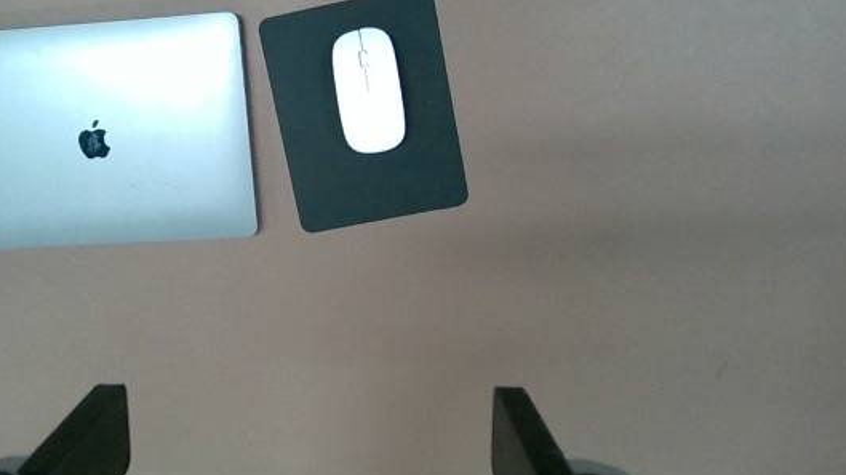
Q: The mouse @ [370, 88]: how far in front of the fingers, along the direction the hand points? Tell me briefly.
A: Along where the gripper points, the separation between its tips and the mouse @ [370, 88] is 16.0in.
Q: pointing at the mouse @ [370, 88]: required horizontal and vertical move
Tell me briefly.
A: The horizontal and vertical correction to target the mouse @ [370, 88] is 1.1in right and 4.5in up.
